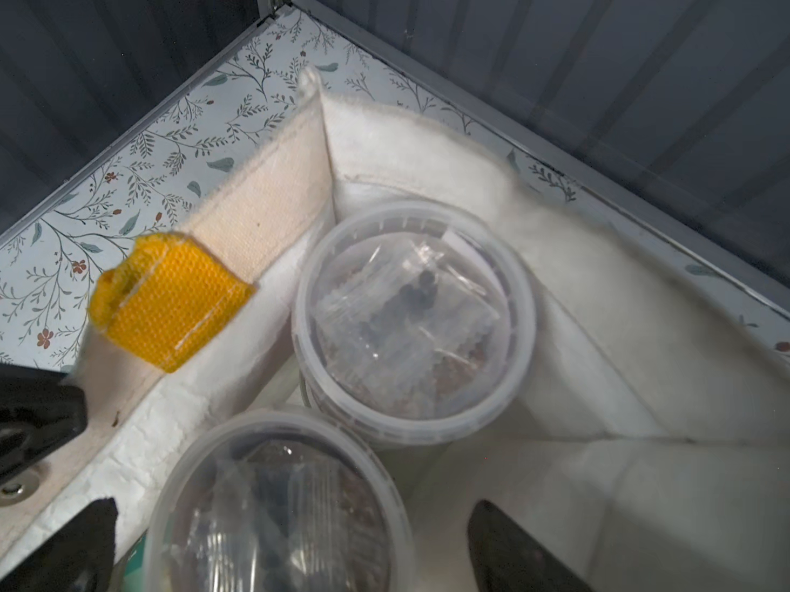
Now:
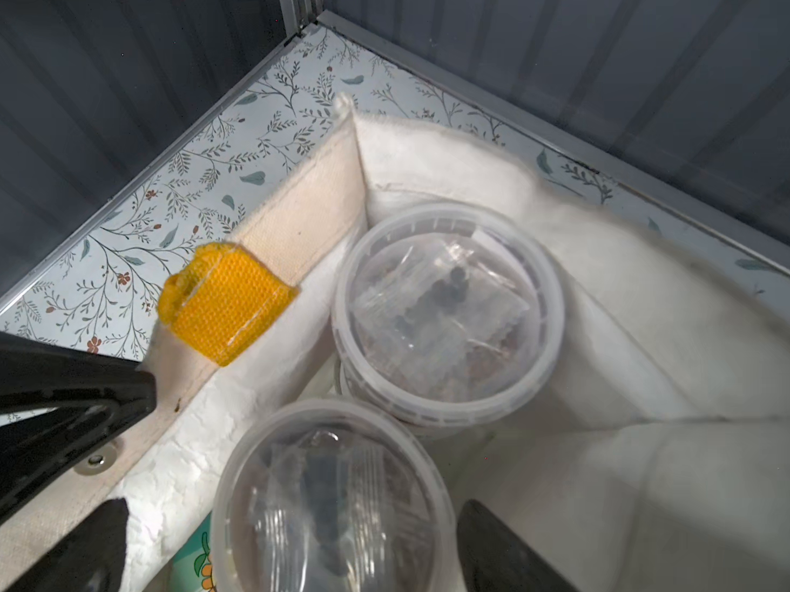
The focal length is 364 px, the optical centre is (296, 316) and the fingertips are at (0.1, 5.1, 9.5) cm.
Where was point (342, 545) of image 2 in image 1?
[291, 572]
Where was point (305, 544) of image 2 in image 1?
[251, 571]
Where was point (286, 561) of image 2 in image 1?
[230, 591]
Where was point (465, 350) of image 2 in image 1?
[432, 361]
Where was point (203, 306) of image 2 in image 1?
[145, 307]
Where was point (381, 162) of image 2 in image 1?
[350, 150]
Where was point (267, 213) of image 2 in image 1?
[221, 201]
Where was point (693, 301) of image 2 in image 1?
[670, 319]
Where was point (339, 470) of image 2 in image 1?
[291, 488]
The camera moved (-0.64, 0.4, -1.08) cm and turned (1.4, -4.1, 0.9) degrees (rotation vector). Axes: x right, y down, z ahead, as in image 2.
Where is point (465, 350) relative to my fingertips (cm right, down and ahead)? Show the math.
In image 1: (432, 361)
Lens distortion: small
Without the rotation = (432, 361) rotated by (-1.4, 4.1, -0.9) degrees = (464, 369)
Shift in y = 369 − 350 = 19 px
Pixels from centre = 369 − 316 = 53 px
Depth = (focal length × move down − pixels from centre × move ahead) / shift = (364 × 0.4 − 53 × (-1.08)) / 19 = (145.6 − (-57.24)) / 19 = 202.84 / 19 = 10.7 cm
Right of the camera = (x − centre x) × depth / focal length = (465 − 296) × 10.7 / 364 = 5.0 cm
Down from the camera = (y − centre y) × depth / focal length = (350 − 316) × 10.7 / 364 = 1.0 cm
Offset = (right, down, depth) − fingertips = (5.0, 1.0, 10.7) − (0.1, 5.1, 9.5) = (4.9, -4.1, 1.2) cm
Between the fingers? no
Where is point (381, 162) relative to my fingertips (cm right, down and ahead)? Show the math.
In image 1: (350, 150)
Lens distortion: small
Without the rotation = (350, 150) rotated by (-1.4, 4.1, -0.9) degrees = (374, 158)
Shift in x = 374 − 381 = -7 px, too small to triangulate
Depth by eye ≈ 10.9 cm
Right of the camera ≈ 2.5 cm
Down from the camera ≈ -4.3 cm
Offset = (right, down, depth) − fingertips = (2.5, -4.3, 10.9) − (0.1, 5.1, 9.5) = (2.4, -9.4, 1.4) cm
Between the fingers? no
